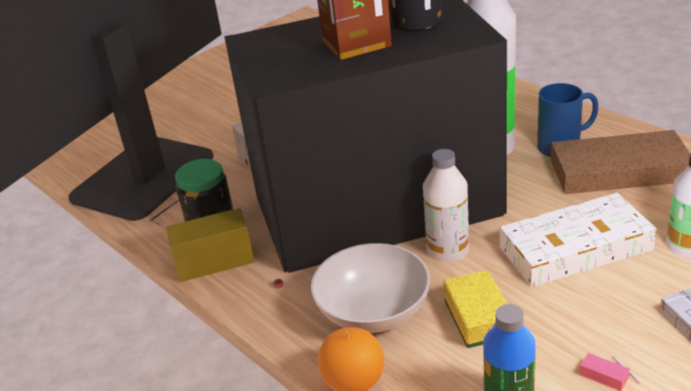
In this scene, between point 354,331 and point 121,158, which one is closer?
point 354,331

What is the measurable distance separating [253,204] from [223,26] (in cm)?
273.9

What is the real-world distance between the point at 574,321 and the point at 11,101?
824 millimetres

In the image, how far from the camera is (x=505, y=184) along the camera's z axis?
4.144 ft

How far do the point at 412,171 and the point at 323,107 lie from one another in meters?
0.174

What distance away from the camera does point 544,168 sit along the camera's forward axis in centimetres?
138.2

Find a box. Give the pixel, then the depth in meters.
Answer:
[619,161], 1.312 meters

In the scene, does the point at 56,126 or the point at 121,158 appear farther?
the point at 121,158

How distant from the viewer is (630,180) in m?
1.306

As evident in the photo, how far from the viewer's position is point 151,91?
175.6cm

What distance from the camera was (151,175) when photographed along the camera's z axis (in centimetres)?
145.9

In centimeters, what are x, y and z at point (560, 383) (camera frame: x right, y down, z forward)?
(25.5, 22.3, 101.4)

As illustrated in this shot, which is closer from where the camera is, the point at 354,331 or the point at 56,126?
the point at 354,331

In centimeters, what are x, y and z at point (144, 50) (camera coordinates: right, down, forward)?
(-33.3, -24.1, 141.8)

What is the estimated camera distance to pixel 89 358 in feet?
7.414

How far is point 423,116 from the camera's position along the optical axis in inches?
45.43

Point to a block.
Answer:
(210,244)

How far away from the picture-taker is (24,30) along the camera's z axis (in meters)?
1.198

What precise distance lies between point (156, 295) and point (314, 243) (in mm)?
1336
